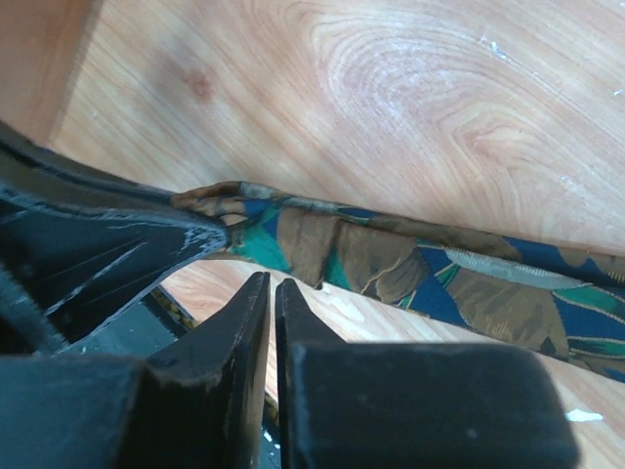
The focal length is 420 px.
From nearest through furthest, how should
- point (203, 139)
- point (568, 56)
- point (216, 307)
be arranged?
point (568, 56) < point (203, 139) < point (216, 307)

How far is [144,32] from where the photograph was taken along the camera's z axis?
0.20m

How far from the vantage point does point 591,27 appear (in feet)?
0.43

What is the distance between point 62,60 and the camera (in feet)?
0.71

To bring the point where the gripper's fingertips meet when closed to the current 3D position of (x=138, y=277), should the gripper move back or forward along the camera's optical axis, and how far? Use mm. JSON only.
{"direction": "forward", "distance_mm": 25}

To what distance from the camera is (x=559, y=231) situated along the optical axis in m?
0.15

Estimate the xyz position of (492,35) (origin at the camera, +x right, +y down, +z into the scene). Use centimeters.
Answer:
(6.0, -6.7, 14.3)

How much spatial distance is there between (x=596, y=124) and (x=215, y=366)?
141 mm

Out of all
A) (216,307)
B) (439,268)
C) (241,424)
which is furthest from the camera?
(216,307)

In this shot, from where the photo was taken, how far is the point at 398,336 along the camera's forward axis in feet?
0.63

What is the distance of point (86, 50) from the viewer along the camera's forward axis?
21.6 cm

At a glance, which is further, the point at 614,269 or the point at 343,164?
the point at 343,164

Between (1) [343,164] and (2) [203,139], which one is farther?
(2) [203,139]

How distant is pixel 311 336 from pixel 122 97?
7.41 inches

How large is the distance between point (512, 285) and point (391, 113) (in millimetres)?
77

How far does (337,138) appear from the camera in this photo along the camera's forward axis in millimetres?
176

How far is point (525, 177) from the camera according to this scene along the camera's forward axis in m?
0.15

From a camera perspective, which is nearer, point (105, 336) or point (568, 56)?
point (568, 56)

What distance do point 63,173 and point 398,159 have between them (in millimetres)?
124

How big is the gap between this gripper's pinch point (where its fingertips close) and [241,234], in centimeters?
4.6

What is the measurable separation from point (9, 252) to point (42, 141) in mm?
154

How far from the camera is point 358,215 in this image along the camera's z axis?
17.9cm

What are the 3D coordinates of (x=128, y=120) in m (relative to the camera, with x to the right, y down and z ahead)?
(-0.099, -0.061, 0.219)

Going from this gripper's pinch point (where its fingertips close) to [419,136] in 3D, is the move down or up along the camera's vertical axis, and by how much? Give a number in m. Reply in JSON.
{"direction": "up", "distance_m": 0.055}

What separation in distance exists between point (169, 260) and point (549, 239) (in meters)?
0.15

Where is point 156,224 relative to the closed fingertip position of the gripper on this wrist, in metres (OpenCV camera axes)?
(-0.047, -0.021, 0.014)

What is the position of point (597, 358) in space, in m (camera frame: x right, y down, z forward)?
(0.098, 0.043, 0.149)
